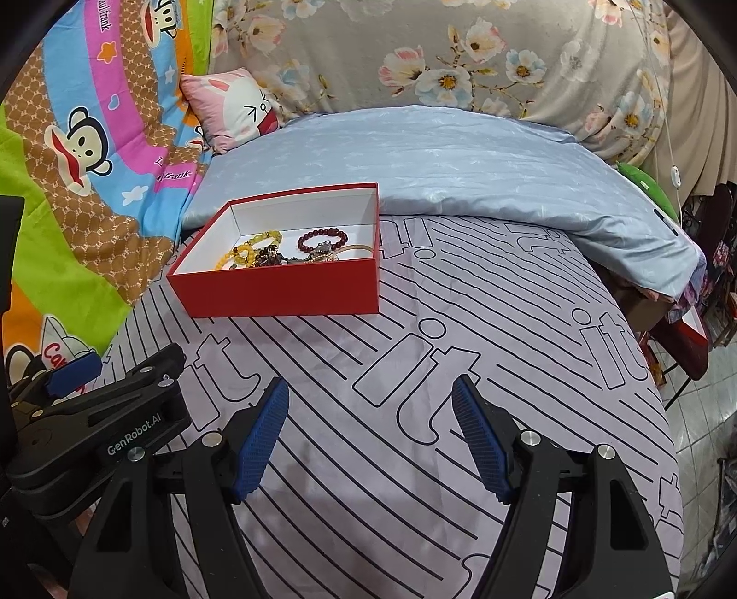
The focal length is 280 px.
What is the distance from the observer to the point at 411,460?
0.184m

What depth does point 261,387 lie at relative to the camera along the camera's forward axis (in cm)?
23.1

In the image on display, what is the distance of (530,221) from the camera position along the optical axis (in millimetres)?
388

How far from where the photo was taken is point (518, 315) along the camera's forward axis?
0.265 metres

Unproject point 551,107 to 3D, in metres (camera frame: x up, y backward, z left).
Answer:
(0.798, -0.738, -0.715)

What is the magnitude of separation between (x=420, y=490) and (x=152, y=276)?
503 mm

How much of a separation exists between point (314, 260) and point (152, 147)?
616 mm

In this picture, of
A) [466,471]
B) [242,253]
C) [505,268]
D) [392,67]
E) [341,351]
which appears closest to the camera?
[466,471]

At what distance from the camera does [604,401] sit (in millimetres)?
185

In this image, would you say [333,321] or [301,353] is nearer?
[301,353]

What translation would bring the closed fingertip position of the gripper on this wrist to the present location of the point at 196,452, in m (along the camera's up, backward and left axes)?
(-0.005, 0.064, 0.052)

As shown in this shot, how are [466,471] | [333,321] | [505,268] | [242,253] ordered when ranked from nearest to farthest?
[466,471] < [333,321] < [505,268] < [242,253]

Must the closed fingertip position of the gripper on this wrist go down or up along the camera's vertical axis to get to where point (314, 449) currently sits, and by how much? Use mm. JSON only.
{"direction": "down", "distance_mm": 68}

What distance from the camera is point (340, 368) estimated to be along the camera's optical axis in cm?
24.1

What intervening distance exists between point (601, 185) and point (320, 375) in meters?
0.803

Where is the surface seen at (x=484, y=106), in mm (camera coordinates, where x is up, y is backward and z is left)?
(813, -858, -457)

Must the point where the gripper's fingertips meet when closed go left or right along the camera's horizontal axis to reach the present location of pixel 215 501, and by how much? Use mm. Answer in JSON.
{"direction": "left", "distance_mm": 39}

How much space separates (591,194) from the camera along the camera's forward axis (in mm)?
449

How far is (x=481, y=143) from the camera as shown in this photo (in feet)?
2.070

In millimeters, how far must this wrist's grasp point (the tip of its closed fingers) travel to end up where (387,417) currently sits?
93

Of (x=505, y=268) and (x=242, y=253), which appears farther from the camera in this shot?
(x=242, y=253)

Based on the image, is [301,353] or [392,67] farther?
[392,67]

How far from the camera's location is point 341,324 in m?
0.275

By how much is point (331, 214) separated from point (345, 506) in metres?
0.360

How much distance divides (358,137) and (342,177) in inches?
12.77

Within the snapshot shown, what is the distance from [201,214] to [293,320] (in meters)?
0.325

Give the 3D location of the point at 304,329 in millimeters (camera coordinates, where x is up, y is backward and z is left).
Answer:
(-19, -273, 64)
